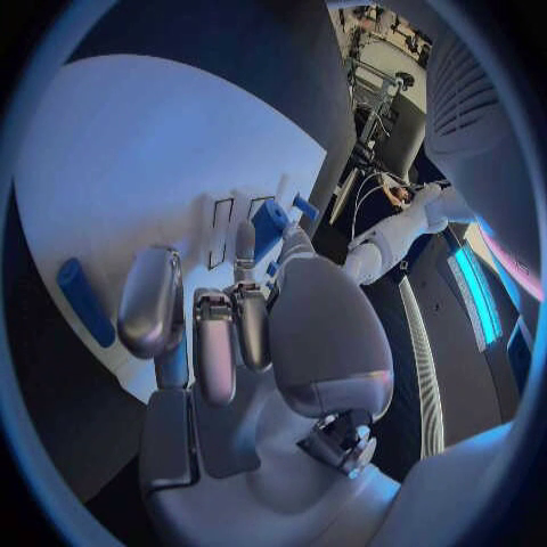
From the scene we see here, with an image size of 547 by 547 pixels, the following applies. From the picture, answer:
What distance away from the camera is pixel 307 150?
0.198 m

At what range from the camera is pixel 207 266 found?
0.434 ft

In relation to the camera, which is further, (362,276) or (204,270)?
(362,276)

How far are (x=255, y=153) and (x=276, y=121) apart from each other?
1.36 inches

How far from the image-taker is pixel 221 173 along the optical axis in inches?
4.14

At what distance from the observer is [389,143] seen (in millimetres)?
882

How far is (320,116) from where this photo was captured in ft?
0.577

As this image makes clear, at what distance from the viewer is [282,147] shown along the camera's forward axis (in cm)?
14.8

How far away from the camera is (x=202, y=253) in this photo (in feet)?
0.429

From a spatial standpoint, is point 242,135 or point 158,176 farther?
point 242,135

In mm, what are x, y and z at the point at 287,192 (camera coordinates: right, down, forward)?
(26, -93, 210)

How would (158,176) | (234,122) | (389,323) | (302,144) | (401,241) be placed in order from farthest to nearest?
(389,323)
(401,241)
(302,144)
(234,122)
(158,176)

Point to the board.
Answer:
(137, 171)

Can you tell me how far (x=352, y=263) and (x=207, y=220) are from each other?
13.20 inches

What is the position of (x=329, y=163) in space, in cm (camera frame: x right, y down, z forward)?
(15.0, -21.8, 33.1)

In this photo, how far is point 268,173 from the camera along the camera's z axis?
154 mm

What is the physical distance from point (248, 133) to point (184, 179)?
0.199 ft

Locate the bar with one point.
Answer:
(86,301)

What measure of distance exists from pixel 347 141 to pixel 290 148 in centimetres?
36.3
